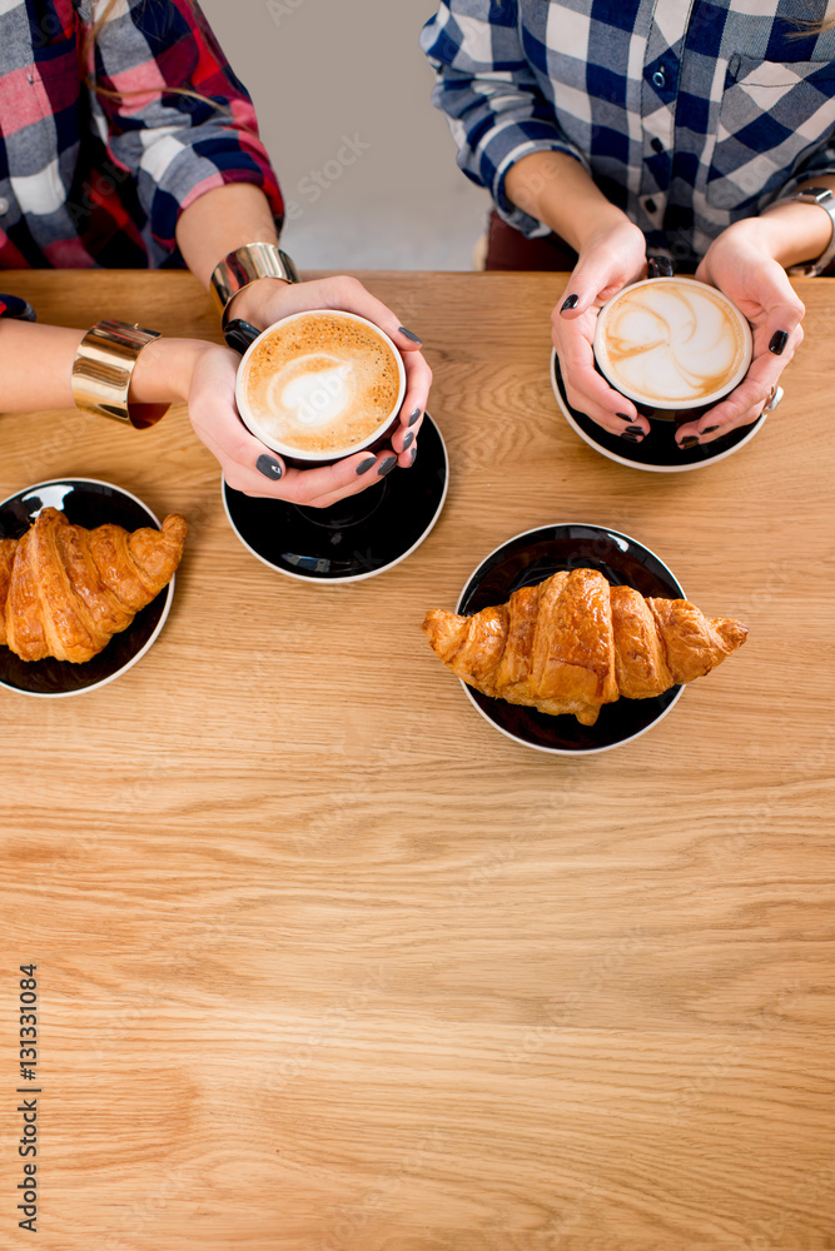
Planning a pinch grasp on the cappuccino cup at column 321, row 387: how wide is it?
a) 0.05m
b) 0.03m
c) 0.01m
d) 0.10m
d

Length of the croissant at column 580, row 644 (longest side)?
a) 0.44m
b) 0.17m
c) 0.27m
b

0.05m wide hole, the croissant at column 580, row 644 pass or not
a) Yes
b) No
b

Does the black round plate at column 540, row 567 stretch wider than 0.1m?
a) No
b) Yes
b

